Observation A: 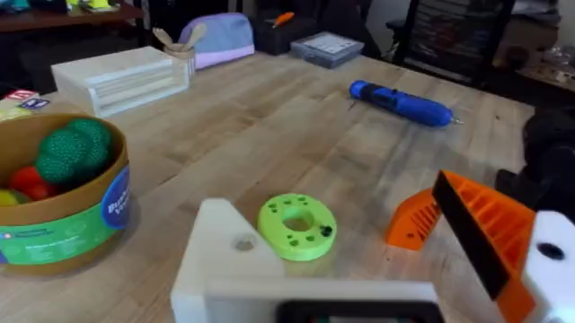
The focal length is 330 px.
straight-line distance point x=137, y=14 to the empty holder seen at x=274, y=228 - 1601 millimeters
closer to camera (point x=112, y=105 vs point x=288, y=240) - point x=288, y=240
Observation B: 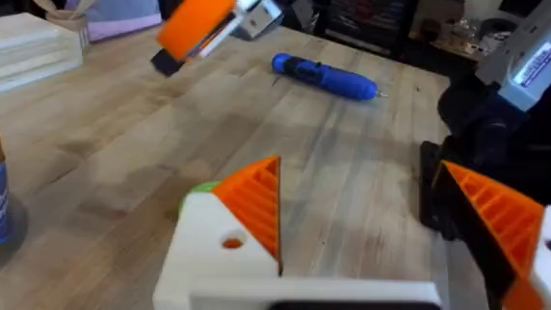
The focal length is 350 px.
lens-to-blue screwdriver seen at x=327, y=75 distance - 665 millimeters
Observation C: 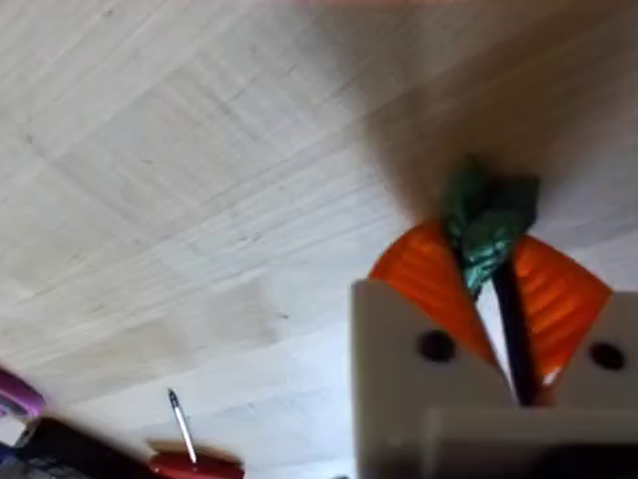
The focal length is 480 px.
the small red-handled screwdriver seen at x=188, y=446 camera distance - 347 millimeters
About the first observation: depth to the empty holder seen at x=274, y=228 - 361 millimeters
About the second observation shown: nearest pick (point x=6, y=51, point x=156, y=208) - point x=156, y=208
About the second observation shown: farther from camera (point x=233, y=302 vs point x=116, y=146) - point x=116, y=146
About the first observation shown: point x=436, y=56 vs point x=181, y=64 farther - point x=436, y=56
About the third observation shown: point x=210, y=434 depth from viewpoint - 331 millimeters
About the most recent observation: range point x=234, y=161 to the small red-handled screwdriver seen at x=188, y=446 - 243 millimeters
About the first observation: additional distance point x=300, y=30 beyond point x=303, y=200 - 499 millimeters
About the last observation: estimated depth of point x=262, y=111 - 175 millimeters
